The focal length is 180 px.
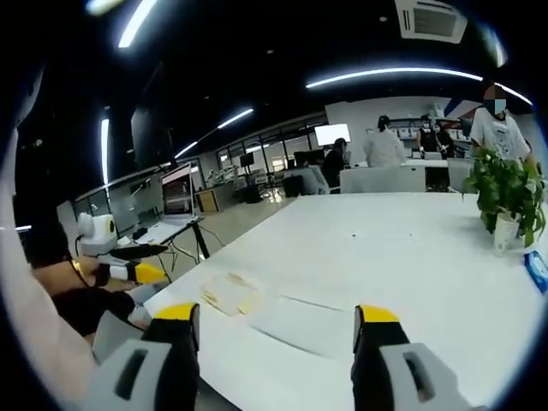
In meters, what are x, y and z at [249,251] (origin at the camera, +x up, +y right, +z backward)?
(-0.118, -0.096, -0.668)

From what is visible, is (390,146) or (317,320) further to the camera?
(390,146)

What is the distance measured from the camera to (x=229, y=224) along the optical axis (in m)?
3.58

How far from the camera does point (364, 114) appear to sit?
3.73 meters

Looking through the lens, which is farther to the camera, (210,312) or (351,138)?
(351,138)

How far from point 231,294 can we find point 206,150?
6.01 meters

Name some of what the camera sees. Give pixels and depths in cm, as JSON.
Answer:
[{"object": "container", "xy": [231, 296], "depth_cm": 43.4}, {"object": "table", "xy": [403, 256], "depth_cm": 40.1}]

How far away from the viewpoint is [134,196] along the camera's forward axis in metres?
4.33

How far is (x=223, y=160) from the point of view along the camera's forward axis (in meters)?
5.32

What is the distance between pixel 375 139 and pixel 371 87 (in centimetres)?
300.5

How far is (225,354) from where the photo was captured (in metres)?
0.26

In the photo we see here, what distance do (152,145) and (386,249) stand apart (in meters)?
1.13

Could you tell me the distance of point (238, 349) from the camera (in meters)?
0.27

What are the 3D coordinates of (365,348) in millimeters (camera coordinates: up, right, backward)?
(-60, 42, -61)

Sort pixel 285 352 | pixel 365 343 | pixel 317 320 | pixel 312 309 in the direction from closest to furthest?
pixel 365 343
pixel 285 352
pixel 317 320
pixel 312 309

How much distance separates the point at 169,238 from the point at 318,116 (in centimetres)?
521.0

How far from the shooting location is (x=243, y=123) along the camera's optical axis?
488.2 centimetres

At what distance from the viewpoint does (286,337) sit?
11.19 inches
